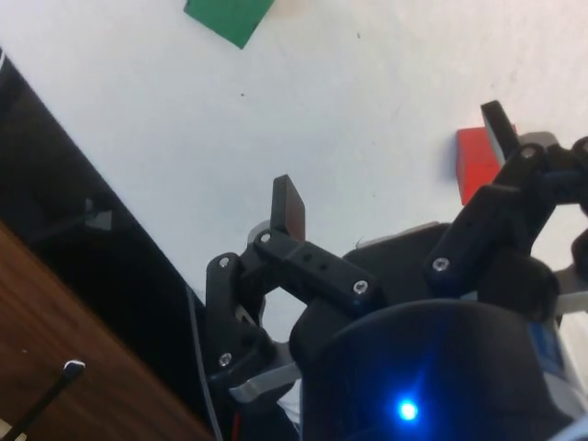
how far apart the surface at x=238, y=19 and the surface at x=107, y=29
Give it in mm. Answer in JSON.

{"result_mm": 132}

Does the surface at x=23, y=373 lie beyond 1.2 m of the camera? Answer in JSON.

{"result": false}

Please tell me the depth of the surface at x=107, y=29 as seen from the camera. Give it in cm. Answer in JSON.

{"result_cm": 45.8}

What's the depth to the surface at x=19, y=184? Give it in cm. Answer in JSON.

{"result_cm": 157.7}

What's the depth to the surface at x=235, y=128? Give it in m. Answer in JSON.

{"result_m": 0.519}

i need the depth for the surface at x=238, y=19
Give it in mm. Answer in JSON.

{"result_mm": 391}

